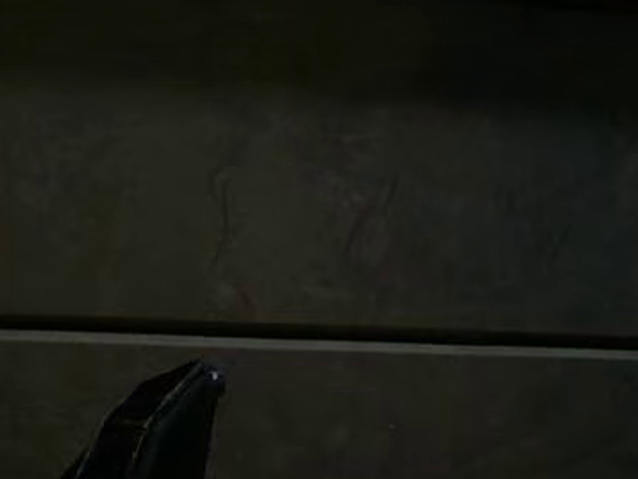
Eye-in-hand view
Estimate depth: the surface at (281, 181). Close to 12.5 in.
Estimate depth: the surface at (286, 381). Close to 16.2 in.
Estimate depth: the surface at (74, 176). Close to 12.4 in.
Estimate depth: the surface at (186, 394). Close to 3.8 in.
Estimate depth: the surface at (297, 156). Close to 12.1 in.
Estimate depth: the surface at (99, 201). Close to 12.7 in.
